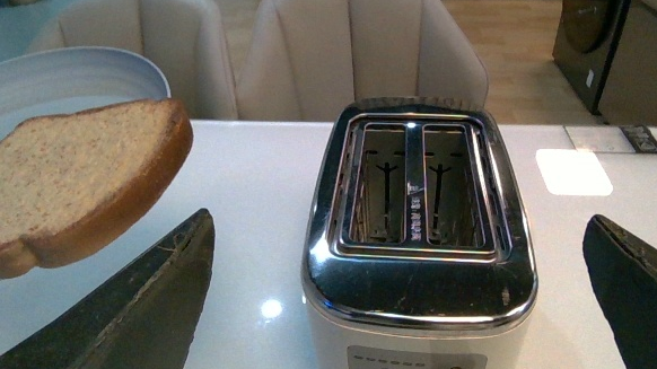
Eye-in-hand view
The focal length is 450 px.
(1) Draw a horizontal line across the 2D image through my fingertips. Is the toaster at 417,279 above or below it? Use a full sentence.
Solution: In the 2D image, the toaster at 417,279 is below the fingertips.
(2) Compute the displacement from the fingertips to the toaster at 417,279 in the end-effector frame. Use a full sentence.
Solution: Using the gripper's own axes, the move from the fingertips to the toaster at 417,279 is 1.0 in right, 5.7 in down and 4.5 in forward.
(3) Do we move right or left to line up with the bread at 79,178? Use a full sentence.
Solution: With the gripper as reference, the bread at 79,178 sits to the left.
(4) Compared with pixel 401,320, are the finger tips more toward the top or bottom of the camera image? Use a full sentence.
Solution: The finger tips are closer to the top edge than pixel 401,320.
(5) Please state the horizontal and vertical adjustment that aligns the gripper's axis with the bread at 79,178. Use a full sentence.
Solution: To line the gripper up with the bread at 79,178 in its own frame, it should move 5.6 in left and 2.3 in down.
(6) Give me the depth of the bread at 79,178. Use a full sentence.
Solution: The estimated depth of the bread at 79,178 from the camera is 8.3 in.
